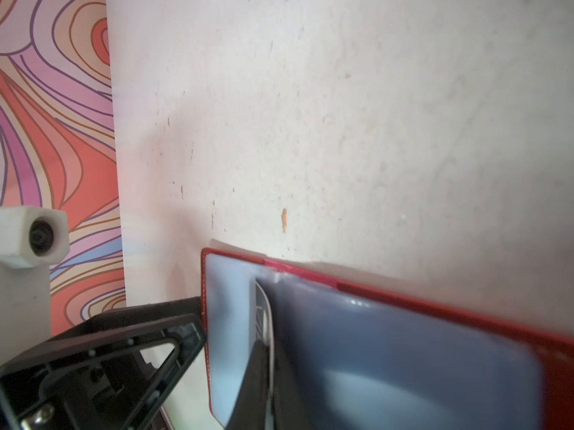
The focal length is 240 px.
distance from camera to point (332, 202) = 8.8 cm
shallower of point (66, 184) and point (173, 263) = point (173, 263)
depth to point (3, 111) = 35.7 cm
